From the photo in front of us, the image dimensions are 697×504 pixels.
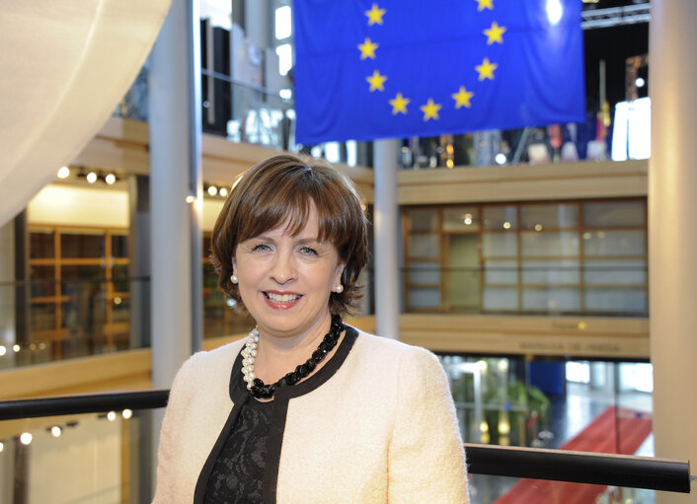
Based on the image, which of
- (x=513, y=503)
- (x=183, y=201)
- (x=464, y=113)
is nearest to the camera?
(x=513, y=503)

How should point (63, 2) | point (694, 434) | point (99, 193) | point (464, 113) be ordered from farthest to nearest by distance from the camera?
point (99, 193) > point (464, 113) > point (694, 434) > point (63, 2)

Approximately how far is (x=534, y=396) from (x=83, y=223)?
10.2 meters

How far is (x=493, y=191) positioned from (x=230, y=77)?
6619 millimetres

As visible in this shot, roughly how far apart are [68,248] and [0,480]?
35.7 ft

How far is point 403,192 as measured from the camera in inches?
704

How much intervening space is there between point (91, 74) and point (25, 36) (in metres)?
0.11

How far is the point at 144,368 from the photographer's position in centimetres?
1133

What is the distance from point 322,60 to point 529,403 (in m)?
11.2

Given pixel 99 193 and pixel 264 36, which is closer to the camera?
pixel 99 193

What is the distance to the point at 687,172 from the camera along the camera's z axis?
530 cm

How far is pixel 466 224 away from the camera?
18359 millimetres

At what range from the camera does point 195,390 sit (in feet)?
5.91

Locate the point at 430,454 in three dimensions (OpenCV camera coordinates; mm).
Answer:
(160, 393, 1457)

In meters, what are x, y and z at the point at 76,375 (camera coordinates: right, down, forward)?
(-3.80, 1.72, 10.48)

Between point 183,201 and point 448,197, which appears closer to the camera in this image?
point 183,201

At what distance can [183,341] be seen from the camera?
35.0 feet

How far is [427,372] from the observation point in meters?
1.51

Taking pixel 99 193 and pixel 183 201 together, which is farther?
pixel 99 193

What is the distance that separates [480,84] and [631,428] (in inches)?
403

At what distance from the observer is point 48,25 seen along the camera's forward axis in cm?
118

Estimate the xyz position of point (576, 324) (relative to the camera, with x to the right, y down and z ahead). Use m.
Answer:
(4.59, 1.45, 15.12)

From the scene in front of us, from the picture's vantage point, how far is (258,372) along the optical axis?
171 centimetres
